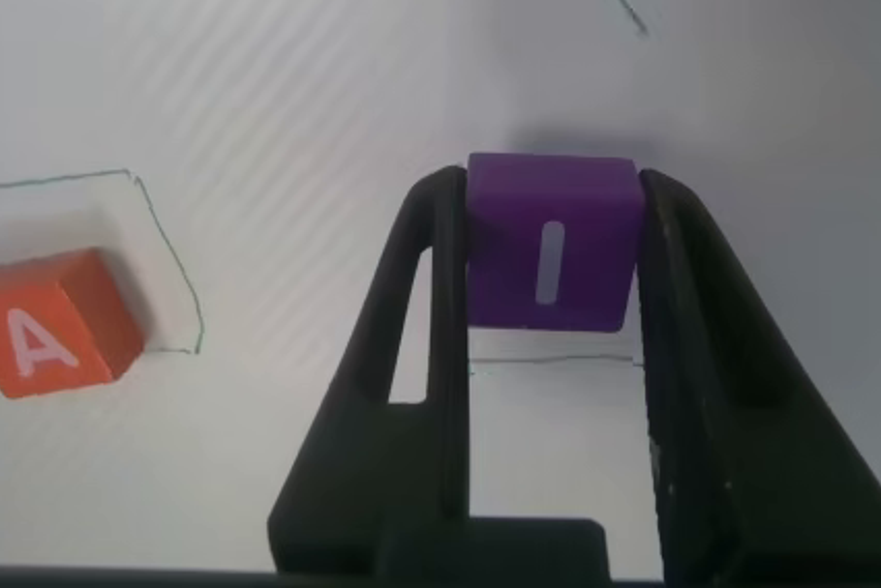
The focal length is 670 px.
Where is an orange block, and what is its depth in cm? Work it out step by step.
Location: (42, 319)
Edge pixels: (33, 261), (57, 389)
Span in the image = √((57 − 33)² + (389 − 261)²) = 130 px
Physical span ≈ 3.1 cm
Depth = focal length × physical span / span in the image = 670 × 3.1 / 130 = 16.0 cm
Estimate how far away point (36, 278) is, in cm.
14.8
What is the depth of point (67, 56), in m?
0.140
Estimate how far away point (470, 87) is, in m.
0.142
